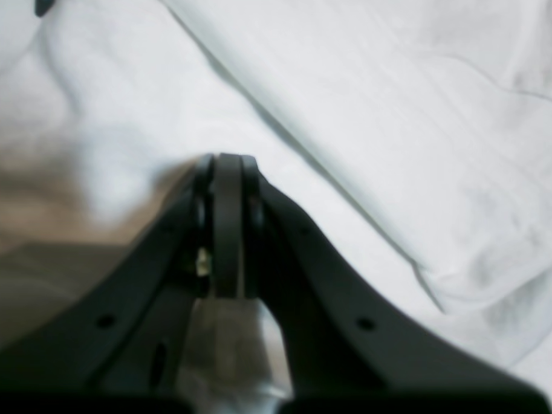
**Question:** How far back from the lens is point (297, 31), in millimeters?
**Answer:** approximately 114 mm

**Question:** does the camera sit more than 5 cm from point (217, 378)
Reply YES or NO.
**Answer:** YES

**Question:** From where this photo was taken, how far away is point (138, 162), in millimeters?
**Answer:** approximately 96 mm

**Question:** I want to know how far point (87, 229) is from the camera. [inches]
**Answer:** approximately 3.6 in

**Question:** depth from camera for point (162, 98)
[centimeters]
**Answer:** approximately 9.7 cm

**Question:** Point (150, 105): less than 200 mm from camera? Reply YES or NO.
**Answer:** YES

